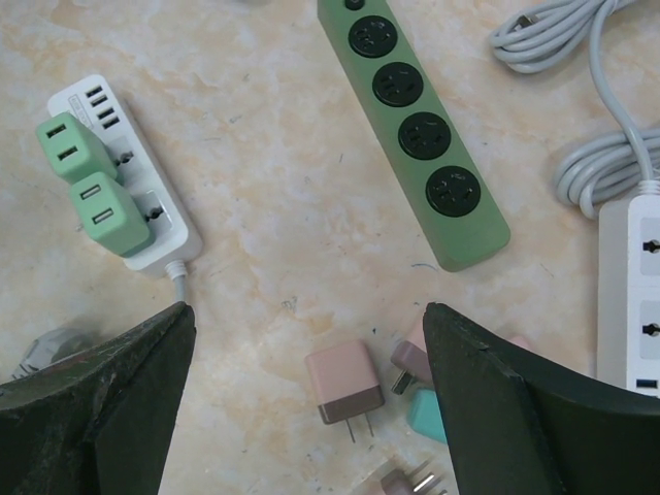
1. If I jog the gripper right, will it be heading away from the white power strip at (x=656, y=227)? Return a boolean.
False
2. Looking across the image horizontally, which side of the gripper fingers is the green socket strip at (x=461, y=221) on?
right
3. Toward which side of the frame must the white power strip at (x=656, y=227) be moved to get to the green plug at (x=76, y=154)? Say left or right.
left
